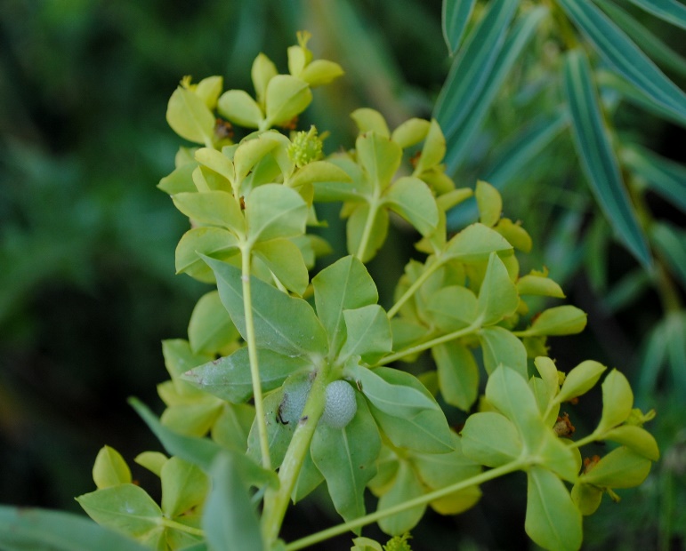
The green leaf at (600, 155) and the green stem at (407, 504) are 13.6 cm apart.
The range from the camera to the green leaf at (600, 155) is 27.8 cm.
Of the spot at pixel (558, 151) and the spot at pixel (311, 371), the shallower in depth is the spot at pixel (311, 371).
Taking depth into account, the spot at pixel (595, 467) and the spot at pixel (311, 371) are 5.0 cm apart.
Relative to the camera, the green stem at (407, 504) sits at a depth of 17.2 cm.
The spot at pixel (448, 101) has a depth from the camera of 26.6 cm.
